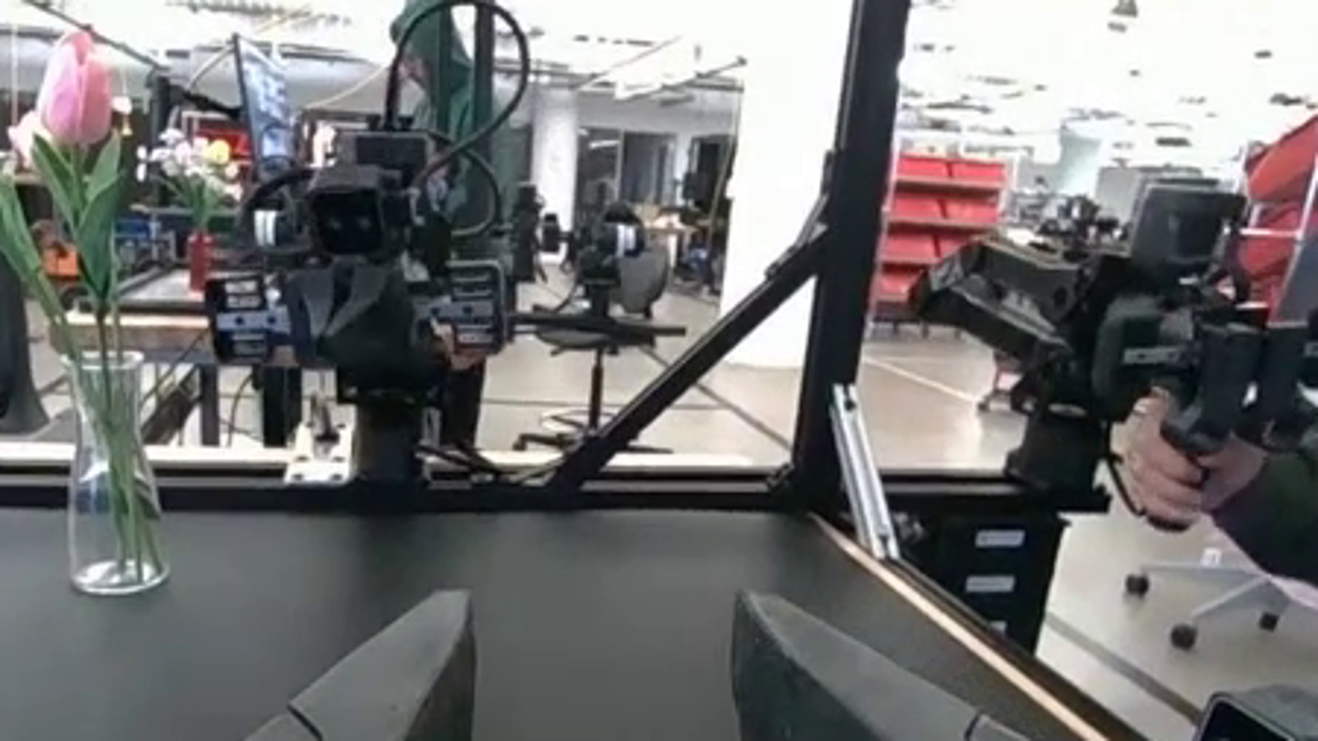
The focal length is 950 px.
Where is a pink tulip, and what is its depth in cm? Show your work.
Location: (74, 89)
Edge pixels: (74, 33), (74, 144)
Apparent size = 144 - 33 = 111 px
Real size ≈ 4.9 cm
Distance from the camera = focal length · real size / apparent size = 950 · 4.9 / 111 = 41.9 cm
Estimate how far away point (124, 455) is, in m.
0.58
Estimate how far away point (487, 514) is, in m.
0.77
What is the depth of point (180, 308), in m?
1.81
